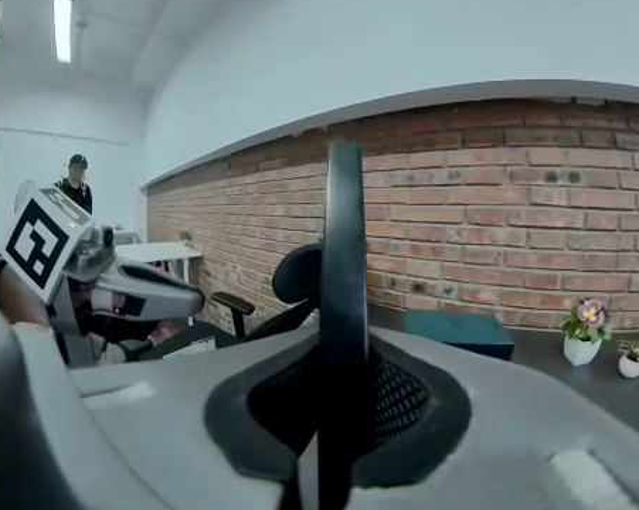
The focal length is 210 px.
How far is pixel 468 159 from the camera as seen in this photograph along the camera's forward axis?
0.49 metres

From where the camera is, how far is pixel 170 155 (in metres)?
1.61

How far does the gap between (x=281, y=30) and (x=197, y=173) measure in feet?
4.03

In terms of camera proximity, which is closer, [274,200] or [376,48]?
[376,48]

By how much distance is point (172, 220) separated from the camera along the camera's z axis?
2.03 meters

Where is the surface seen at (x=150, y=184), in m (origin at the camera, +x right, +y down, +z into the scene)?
(-2.394, -0.889, 2.547)

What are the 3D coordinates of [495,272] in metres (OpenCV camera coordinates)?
(0.489, 0.066, 0.495)

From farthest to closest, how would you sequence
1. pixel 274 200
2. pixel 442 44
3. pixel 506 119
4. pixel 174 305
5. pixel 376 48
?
1. pixel 274 200
2. pixel 376 48
3. pixel 506 119
4. pixel 442 44
5. pixel 174 305

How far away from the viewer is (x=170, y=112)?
5.358 ft

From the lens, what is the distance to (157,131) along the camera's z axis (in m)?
1.94

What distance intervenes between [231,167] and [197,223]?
634 millimetres

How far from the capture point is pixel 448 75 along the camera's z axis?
365 mm

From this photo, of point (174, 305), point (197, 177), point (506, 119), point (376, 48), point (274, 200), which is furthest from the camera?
point (197, 177)

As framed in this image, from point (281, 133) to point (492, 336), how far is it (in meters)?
0.99

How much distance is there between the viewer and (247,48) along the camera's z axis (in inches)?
32.95

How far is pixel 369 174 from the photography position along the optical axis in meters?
0.69

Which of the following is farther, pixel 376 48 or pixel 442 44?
pixel 376 48

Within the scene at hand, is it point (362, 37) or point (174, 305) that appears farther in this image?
point (362, 37)

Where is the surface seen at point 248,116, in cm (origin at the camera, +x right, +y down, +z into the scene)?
(-34.6, -62.8, 85.9)

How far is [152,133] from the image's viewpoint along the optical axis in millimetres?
2129

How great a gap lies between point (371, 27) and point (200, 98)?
1.32 meters

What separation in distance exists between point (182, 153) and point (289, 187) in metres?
1.16

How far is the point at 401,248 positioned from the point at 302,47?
87.4 centimetres
